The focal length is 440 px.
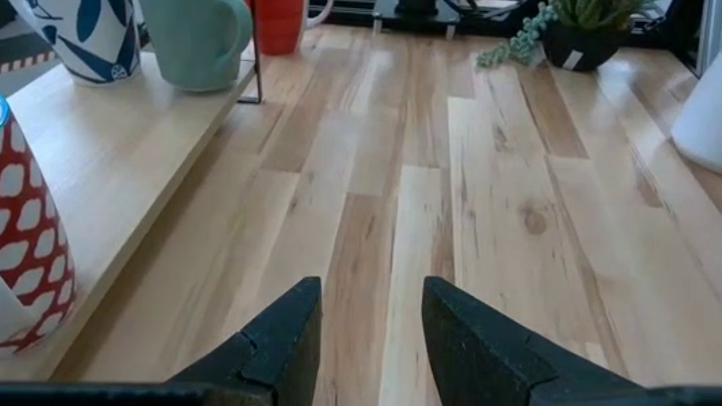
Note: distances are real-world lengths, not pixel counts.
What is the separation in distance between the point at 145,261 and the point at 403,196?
205 mm

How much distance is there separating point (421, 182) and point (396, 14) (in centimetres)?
36.7

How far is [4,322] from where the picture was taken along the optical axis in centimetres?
14.8

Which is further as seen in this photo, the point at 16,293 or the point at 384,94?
the point at 384,94

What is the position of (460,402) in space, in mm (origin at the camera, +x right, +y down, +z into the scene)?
(19, 38, 82)

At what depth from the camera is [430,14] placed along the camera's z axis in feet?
2.14

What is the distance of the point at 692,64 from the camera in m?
0.60

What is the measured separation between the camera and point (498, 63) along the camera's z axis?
0.59 m

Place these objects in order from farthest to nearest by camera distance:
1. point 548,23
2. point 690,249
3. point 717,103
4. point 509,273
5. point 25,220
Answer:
point 548,23 > point 717,103 > point 690,249 > point 509,273 > point 25,220

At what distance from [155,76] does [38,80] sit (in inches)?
4.26

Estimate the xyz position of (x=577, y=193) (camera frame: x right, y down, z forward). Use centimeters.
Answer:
(18.5, -0.8, 38.6)

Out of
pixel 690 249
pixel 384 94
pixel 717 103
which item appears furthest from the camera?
pixel 384 94

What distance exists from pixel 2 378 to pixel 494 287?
0.916 ft

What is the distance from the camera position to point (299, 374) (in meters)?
0.07

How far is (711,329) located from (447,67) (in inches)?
15.75

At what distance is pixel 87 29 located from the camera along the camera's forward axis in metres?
0.36

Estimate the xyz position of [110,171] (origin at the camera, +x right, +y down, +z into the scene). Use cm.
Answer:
(-17.9, -2.2, 30.5)

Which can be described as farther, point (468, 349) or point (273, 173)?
point (273, 173)

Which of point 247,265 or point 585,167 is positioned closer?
point 247,265

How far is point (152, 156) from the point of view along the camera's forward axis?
322mm

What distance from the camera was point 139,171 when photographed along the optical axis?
1.009 feet

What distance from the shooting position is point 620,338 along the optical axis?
0.901 feet

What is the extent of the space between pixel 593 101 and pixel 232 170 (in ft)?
1.35
